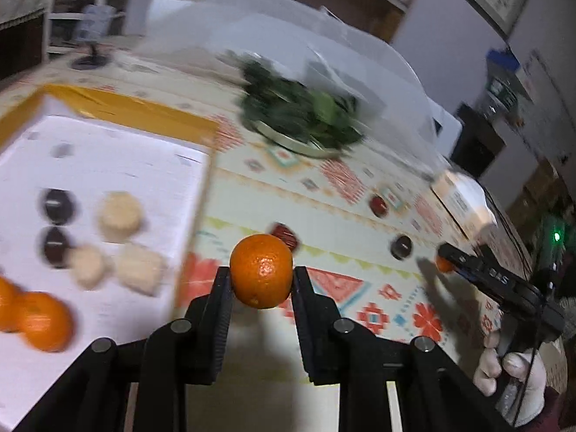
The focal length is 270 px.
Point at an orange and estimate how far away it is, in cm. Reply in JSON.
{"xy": [260, 260], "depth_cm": 10.8}
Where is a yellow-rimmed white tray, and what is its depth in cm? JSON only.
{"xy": [84, 142], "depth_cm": 23.2}
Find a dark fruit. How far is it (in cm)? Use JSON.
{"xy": [57, 203], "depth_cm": 15.7}
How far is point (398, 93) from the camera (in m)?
0.477
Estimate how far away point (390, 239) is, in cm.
30.6
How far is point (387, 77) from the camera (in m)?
0.478
